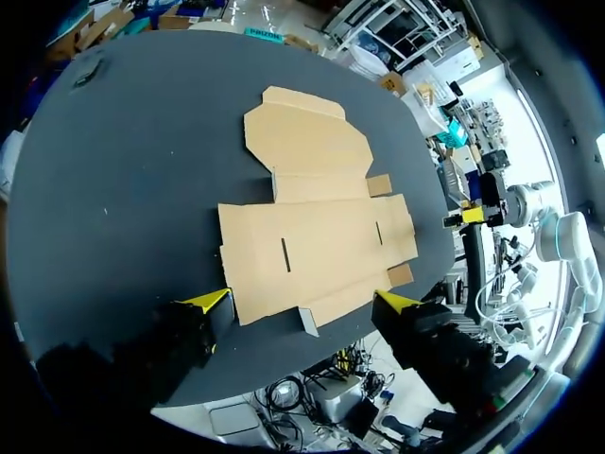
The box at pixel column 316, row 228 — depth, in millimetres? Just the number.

283

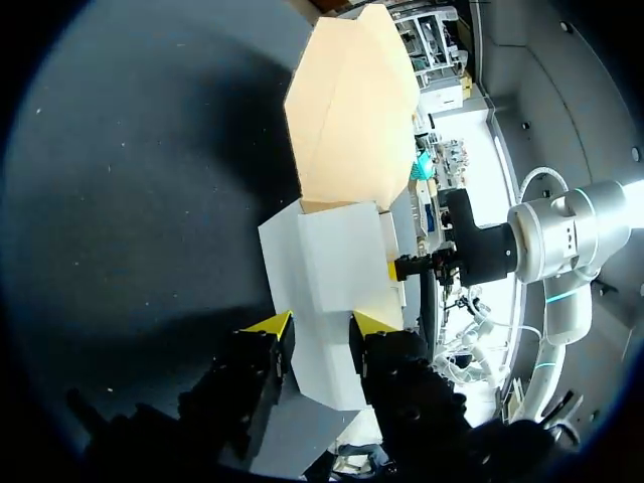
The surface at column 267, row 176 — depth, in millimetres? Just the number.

149

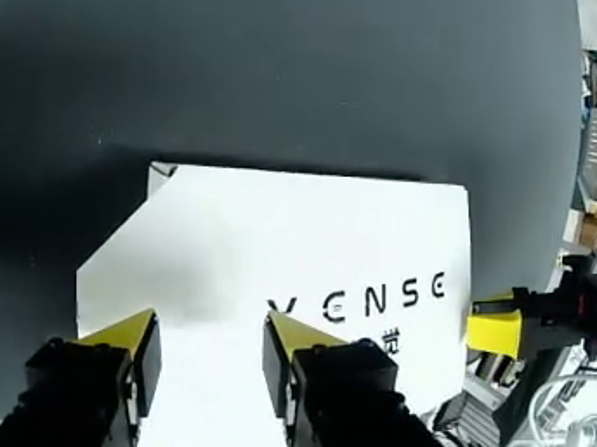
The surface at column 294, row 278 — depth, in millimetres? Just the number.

165

